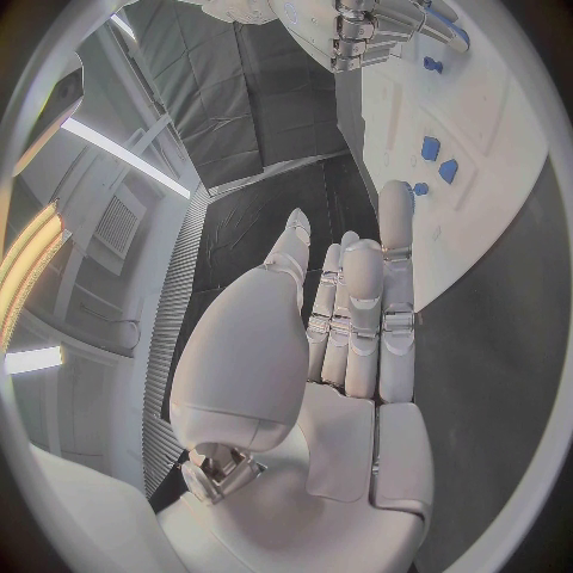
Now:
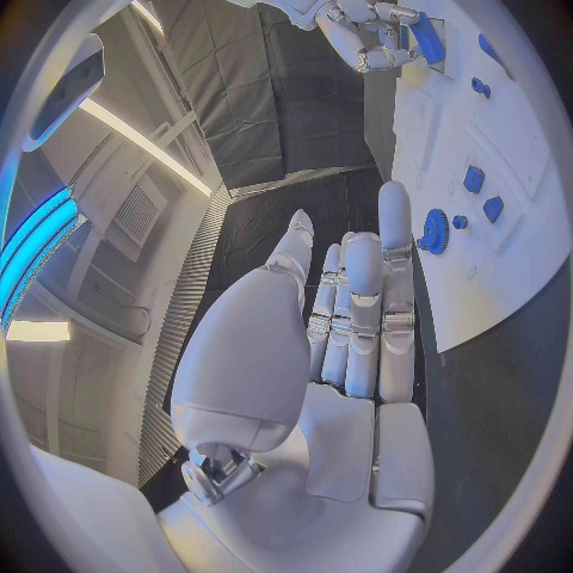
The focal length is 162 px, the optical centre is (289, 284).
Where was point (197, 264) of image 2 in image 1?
[181, 268]
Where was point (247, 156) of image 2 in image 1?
[224, 154]
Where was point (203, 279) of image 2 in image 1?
[189, 282]
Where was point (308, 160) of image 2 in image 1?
[285, 152]
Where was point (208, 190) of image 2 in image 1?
[186, 192]
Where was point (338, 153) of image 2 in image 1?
[314, 142]
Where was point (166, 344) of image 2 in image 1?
[158, 353]
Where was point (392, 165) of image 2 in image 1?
[363, 149]
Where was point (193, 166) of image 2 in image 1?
[170, 169]
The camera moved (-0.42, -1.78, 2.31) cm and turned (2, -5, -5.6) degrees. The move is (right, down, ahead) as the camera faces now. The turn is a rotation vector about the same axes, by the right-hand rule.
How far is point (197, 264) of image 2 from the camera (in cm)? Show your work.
Match in image 1: (181, 268)
Lens distortion: too large to triangulate
Depth ≈ 146.8 cm
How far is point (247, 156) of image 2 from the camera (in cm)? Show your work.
Match in image 1: (224, 154)
Lens distortion: too large to triangulate
Depth ≈ 116.5 cm
